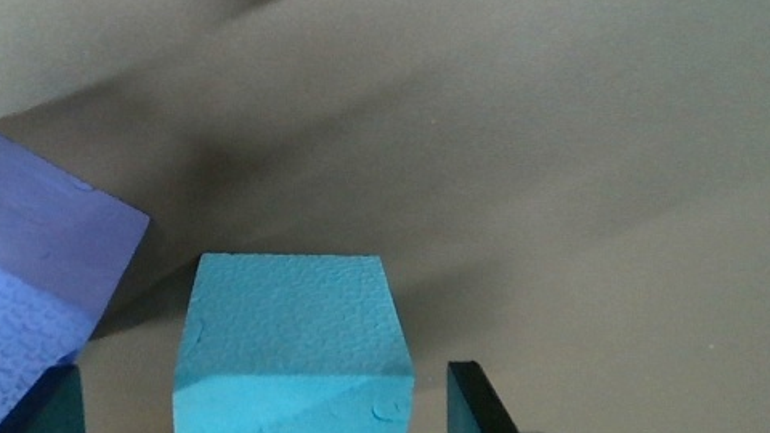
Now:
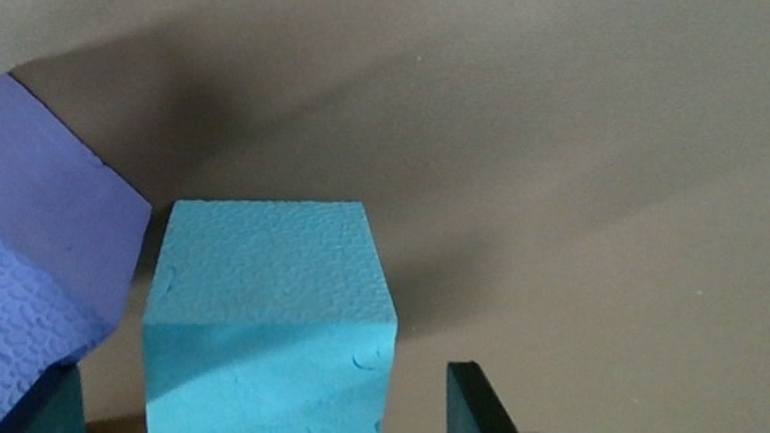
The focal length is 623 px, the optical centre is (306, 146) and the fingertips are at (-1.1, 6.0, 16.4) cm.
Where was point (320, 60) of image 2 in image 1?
[334, 114]
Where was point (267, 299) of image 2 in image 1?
[291, 351]
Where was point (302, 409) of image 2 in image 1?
out of view
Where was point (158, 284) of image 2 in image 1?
[187, 336]
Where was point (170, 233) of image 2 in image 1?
[198, 285]
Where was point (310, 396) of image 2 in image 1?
out of view
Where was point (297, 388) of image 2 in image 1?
out of view
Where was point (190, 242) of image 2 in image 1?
[216, 295]
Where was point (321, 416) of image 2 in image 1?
out of view
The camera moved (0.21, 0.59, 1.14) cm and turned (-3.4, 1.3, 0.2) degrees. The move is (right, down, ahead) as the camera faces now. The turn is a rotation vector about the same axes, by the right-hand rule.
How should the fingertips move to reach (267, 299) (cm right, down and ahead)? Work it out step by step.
Same point in image 1: (291, 351)
Lens distortion: small, but the parallax is too slight for a reliable depth
Depth ≈ 14.8 cm
Right of the camera = (x - centre x) × depth / focal length = (267 - 306) × 14.8 / 623 = -0.9 cm
Down from the camera = (y - centre y) × depth / focal length = (299 - 146) × 14.8 / 623 = 3.6 cm
Offset = (right, down, depth) - fingertips = (-0.9, 3.6, 14.8) - (-1.1, 6.0, 16.4) = (0.2, -2.4, -1.6) cm
If I closed now, would that point be between the fingertips? no
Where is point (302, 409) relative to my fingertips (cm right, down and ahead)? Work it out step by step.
Same point in image 1: out of view, so can't triangulate
Depth ≈ 14.9 cm
Right of the camera = (x - centre x) × depth / focal length = (302 - 306) × 14.9 / 623 = -0.1 cm
Down from the camera = (y - centre y) × depth / focal length = (409 - 146) × 14.9 / 623 = 6.3 cm
Offset = (right, down, depth) - fingertips = (-0.1, 6.3, 14.9) - (-1.1, 6.0, 16.4) = (1.0, 0.3, -1.5) cm
If I closed now, would that point be between the fingertips? yes
